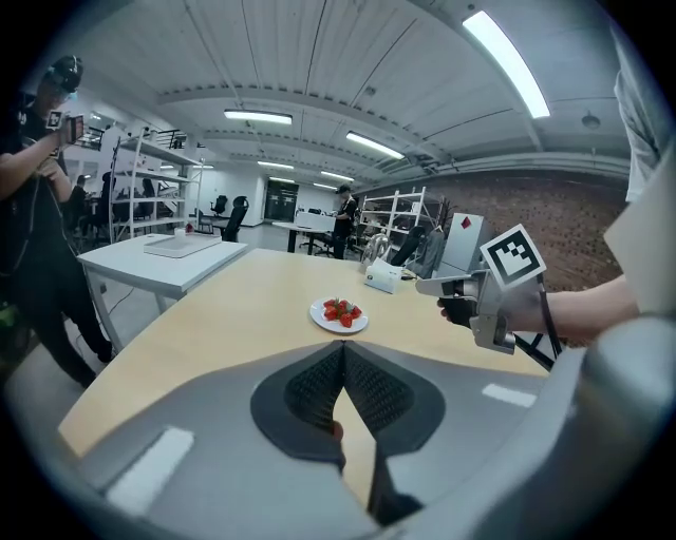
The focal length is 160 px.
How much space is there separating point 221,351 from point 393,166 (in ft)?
15.490

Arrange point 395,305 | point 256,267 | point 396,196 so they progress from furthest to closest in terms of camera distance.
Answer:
point 396,196 > point 256,267 > point 395,305

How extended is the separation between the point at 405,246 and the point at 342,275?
0.983 m

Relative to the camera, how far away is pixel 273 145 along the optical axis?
363.5 cm

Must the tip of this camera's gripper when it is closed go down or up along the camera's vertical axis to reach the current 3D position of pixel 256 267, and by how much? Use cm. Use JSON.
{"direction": "up", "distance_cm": 4.7}

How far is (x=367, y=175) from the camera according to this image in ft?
15.643

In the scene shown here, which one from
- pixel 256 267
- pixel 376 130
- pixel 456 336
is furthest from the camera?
pixel 376 130

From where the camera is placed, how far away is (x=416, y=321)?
17.42 inches

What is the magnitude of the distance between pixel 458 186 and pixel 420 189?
109.9cm

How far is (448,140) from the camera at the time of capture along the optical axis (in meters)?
2.116

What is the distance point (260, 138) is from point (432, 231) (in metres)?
4.536

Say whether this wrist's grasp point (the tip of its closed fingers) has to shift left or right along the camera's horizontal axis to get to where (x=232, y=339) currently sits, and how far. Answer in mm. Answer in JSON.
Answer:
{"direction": "left", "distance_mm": 211}

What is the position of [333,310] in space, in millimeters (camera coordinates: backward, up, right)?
(-375, -108, -16)

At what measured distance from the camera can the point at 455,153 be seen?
240.5 centimetres

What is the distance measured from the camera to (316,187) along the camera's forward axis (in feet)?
15.969

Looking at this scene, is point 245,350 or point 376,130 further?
point 376,130

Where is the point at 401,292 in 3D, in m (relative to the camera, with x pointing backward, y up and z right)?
(-0.641, -0.114, 0.261)

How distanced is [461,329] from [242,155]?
6.587 m

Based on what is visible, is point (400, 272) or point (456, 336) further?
point (400, 272)

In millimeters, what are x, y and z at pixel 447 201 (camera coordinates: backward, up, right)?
(-2896, 1367, 2293)

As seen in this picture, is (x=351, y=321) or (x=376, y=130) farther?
(x=376, y=130)

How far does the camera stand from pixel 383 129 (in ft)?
6.988

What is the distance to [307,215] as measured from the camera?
2494 mm

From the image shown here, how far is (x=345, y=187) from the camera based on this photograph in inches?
98.76

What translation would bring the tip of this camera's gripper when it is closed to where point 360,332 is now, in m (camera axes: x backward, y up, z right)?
(-0.247, -0.105, 0.041)

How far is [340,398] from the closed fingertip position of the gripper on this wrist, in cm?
16.9

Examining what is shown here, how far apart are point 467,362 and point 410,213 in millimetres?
3436
